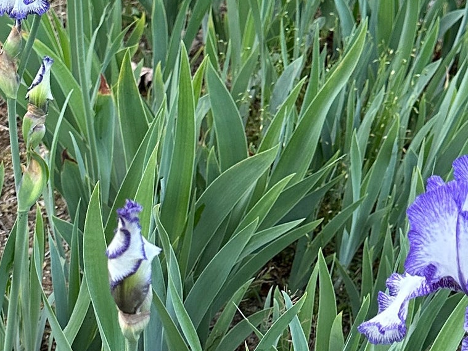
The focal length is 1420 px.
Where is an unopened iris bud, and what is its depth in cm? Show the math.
Pixel: (130, 270)
Opposite edges: (129, 203), (133, 335)
Span in the image = √((133 - 129)² + (335 - 203)²) = 132 px
Physical span ≈ 7.4 cm
Distance from the camera = focal length × physical span / span in the image = 1420 × 7.4 / 132 = 79.6 cm
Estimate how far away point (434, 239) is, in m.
0.761
